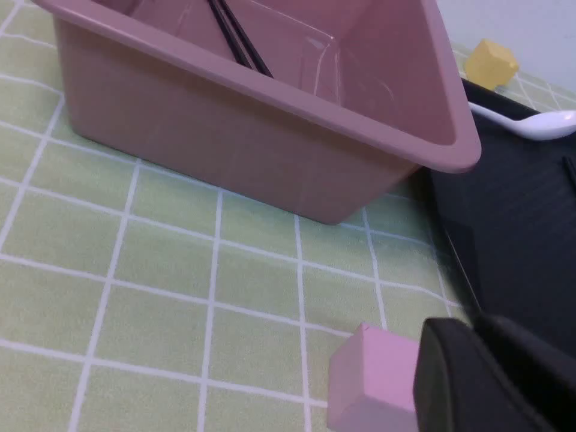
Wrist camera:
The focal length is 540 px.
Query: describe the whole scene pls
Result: A dull pink open bin holding a couple of thin black sticks sits on a green surface with pale grid lines. To the right is a dark tray-like object with a white spoon on it and a yellow block behind. A pink block is in the foreground next to the dark gripper at the bottom right.
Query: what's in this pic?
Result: A mauve bin with thin black sticks in it, a pink cube, a yellow cube, and a black tray-like object with a white spoon, all on a green gridded surface.
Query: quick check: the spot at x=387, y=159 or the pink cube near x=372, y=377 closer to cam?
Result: The pink cube near x=372, y=377
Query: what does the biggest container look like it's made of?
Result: Smooth plastic
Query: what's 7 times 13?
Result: 91
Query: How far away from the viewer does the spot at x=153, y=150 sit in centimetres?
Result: Roughly 28.7 cm
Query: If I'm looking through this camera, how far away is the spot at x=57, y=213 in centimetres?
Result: Roughly 25.0 cm
